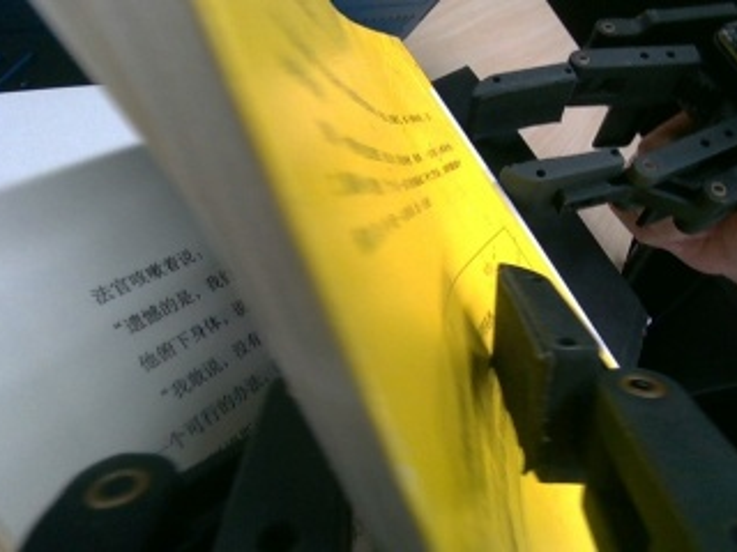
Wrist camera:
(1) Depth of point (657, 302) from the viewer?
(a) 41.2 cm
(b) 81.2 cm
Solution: (a)
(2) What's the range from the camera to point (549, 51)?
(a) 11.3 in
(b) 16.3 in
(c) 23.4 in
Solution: (b)
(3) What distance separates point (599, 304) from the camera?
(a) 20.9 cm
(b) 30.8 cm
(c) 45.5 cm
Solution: (a)
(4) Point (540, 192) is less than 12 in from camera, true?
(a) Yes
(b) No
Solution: (a)
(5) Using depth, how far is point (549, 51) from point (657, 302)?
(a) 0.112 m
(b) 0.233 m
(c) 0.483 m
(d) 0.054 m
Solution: (b)
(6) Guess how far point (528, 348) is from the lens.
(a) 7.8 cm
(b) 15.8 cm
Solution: (a)
